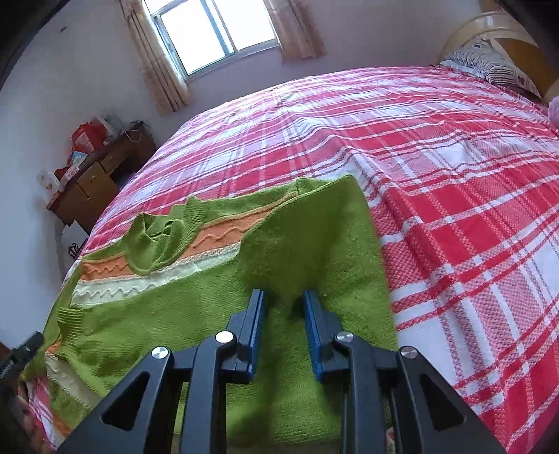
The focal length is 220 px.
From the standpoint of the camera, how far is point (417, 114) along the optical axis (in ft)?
0.83

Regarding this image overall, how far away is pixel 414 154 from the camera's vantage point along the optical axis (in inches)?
7.34

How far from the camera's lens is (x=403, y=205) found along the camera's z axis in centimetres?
13.3

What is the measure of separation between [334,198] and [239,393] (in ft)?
0.44

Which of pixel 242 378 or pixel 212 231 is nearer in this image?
pixel 242 378

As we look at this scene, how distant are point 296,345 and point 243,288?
5.1cm

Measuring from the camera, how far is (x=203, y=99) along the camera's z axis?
156.7cm

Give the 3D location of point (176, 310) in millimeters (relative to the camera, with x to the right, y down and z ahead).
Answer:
(-79, 53, 142)

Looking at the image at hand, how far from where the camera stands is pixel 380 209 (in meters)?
0.15

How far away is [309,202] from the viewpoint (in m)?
0.14

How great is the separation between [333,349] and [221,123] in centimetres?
65.0

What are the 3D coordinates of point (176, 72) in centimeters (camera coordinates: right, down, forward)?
(-92.0, -147.3, 128.3)

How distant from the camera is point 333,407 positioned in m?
0.08

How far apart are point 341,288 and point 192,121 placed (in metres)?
1.12

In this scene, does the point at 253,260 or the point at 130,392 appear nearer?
the point at 130,392

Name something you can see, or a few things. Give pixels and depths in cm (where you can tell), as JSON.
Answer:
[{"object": "bed", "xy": [454, 174], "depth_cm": 15.0}, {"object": "curved wooden headboard", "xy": [503, 38]}]

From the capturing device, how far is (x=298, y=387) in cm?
9.0

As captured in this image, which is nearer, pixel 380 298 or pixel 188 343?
pixel 380 298
